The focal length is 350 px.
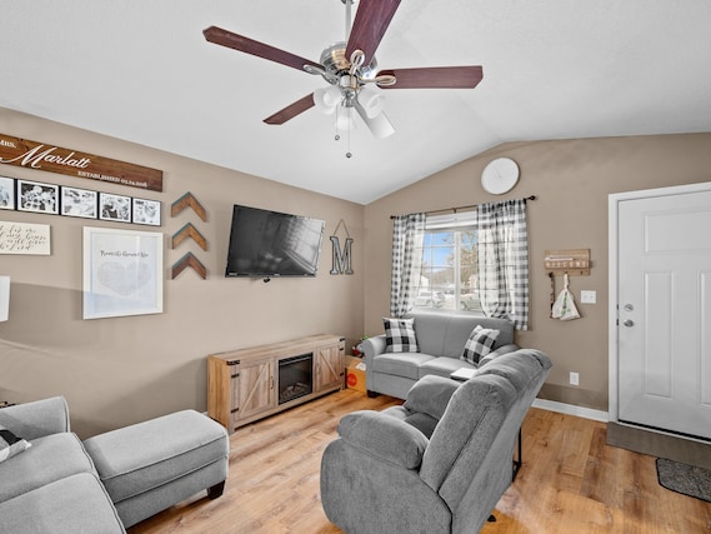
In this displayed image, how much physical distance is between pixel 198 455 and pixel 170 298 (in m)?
1.50

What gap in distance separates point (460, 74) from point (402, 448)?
1.72 m

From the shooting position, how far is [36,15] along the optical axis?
71.0 inches

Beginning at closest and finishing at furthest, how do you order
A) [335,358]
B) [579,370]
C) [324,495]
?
[324,495]
[579,370]
[335,358]

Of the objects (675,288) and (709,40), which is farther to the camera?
(675,288)

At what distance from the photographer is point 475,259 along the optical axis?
4228 millimetres

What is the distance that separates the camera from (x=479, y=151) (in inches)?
159

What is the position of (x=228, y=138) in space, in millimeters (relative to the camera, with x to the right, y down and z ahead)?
(-1087, -1106, 3062)

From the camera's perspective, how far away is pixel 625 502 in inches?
82.1

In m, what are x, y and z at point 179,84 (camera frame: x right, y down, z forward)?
(-1.16, -1.21, 2.38)

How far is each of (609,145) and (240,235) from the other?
364cm

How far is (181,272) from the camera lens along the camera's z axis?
319cm

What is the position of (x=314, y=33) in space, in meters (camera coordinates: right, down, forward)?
(-0.24, -1.39, 2.09)

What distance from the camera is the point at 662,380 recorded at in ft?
9.68

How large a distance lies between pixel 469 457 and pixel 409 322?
279 cm

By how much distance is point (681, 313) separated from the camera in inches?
113

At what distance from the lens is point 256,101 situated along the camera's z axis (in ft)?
8.67

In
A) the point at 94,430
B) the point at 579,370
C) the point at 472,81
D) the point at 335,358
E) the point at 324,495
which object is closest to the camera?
the point at 472,81

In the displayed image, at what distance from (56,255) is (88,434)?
1325 millimetres

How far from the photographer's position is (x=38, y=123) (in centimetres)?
249

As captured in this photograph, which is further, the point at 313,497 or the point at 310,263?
the point at 310,263

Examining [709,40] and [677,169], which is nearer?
[709,40]

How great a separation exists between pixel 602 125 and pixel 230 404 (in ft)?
13.4
